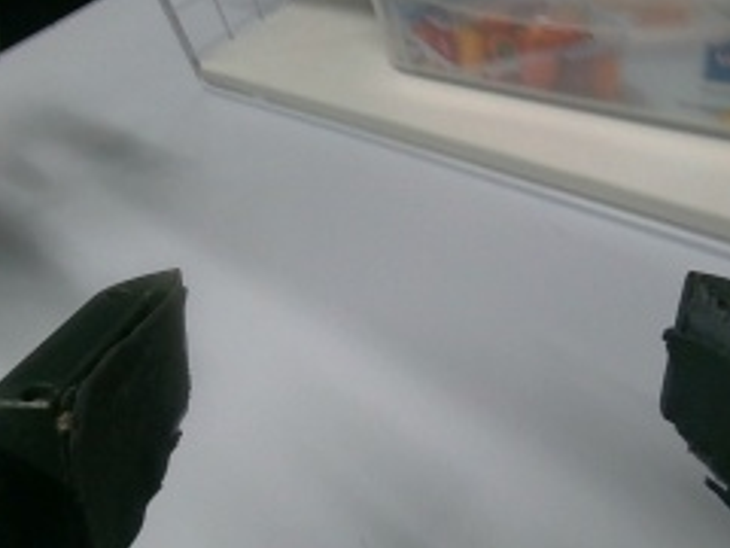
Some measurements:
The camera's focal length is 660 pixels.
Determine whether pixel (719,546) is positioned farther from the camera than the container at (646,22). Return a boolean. False
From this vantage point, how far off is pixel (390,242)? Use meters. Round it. 0.25 m.
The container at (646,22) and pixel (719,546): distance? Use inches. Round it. 6 in.
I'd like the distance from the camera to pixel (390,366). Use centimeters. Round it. 21 cm.
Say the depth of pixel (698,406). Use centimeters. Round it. 9 cm.
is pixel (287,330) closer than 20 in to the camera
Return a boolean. True
